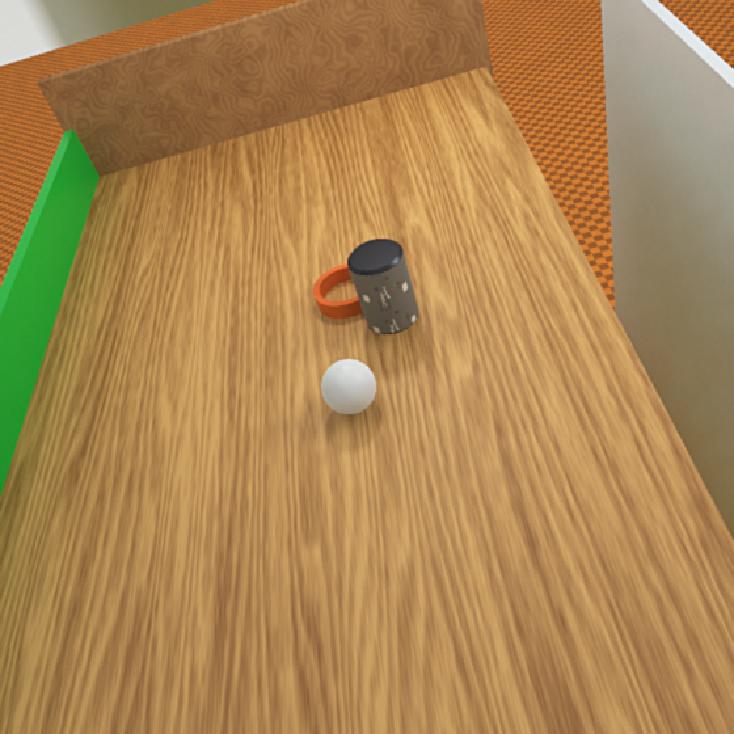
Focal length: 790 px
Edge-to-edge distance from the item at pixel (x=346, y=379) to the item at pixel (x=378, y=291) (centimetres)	9.1cm
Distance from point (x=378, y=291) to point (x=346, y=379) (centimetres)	14.0cm
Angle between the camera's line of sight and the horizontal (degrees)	42 degrees
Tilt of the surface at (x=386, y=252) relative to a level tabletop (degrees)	0 degrees
